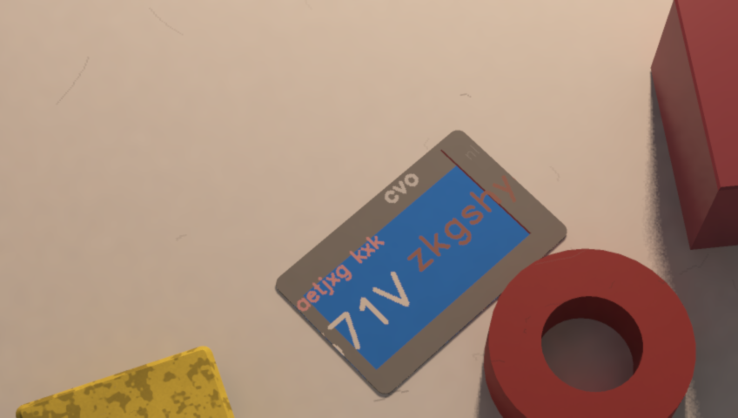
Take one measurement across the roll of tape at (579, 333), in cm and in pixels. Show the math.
Physical span ≈ 6.4 cm
Edge pixels: (488, 333), (693, 333)
Span in the image = 693 − 488 = 205 px
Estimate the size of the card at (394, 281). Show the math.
Physical span ≈ 8.5 cm
Edge pixels: (328, 340), (511, 177)
Span in the image = √((511 − 328)² + (340 − 177)²) = 245 px
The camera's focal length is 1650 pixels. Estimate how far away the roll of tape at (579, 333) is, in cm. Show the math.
Depth = focal length × physical span / span in the image = 1650 × 6.4 / 205 = 51.5 cm
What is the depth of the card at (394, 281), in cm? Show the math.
Depth = focal length × physical span / span in the image = 1650 × 8.5 / 245 = 57.2 cm
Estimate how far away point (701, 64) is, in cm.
52.7
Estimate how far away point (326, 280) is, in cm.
54.2
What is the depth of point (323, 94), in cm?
57.3
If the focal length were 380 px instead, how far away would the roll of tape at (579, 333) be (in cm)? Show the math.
Depth = focal length × physical span / span in the image = 380 × 6.4 / 205 = 11.9 cm
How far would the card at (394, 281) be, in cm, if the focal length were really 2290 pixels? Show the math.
Depth = focal length × physical span / span in the image = 2290 × 8.5 / 245 = 79.4 cm
